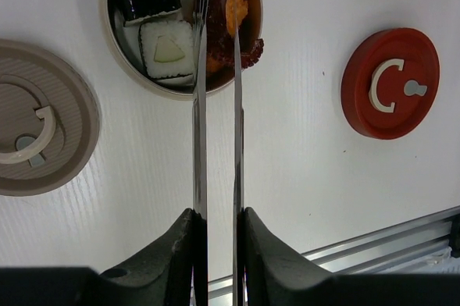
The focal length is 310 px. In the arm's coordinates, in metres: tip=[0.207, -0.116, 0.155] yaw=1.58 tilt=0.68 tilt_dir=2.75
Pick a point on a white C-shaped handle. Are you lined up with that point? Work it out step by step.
White C-shaped handle: pixel (45, 113)
Spot straight below the gripper: (170, 156)
Gap right in the image ≈ -0.095 m
Gap up in the image ≈ 0.043 m
Image right, in the arm's axes = (cos(yaw), sin(yaw)) = (cos(1.58), sin(1.58)) = (-0.009, 1.000)
Image up, in the arm's axes = (-sin(yaw), cos(yaw)) = (-1.000, -0.009)
Move = gap right × image right + gap up × image up = -0.095 × (-0.009, 1.000) + 0.043 × (-1.000, -0.009) = (-0.042, -0.095) m
Goal = tip + move = (0.207, -0.116) + (-0.042, -0.095) = (0.165, -0.211) m
Distance to move = √((-0.042)² + (-0.095)²) = 0.104 m
Lined up (within 0.02 m)? 0.104 ≥ 0.02, so no
